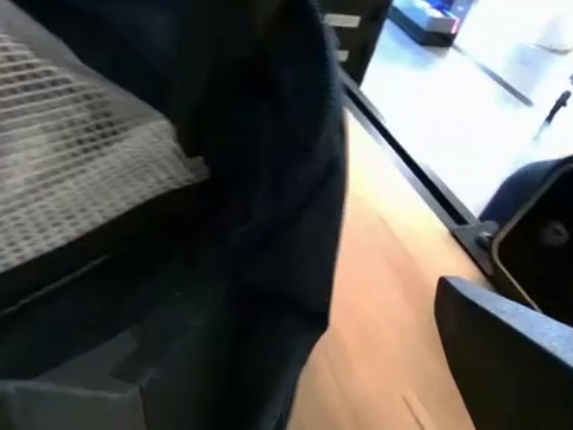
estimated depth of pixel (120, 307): 10 centimeters
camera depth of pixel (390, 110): 172 centimeters
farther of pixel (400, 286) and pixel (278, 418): pixel (400, 286)
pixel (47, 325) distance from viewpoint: 10 centimeters
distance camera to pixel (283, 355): 9 centimeters
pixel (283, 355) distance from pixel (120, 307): 4 centimeters
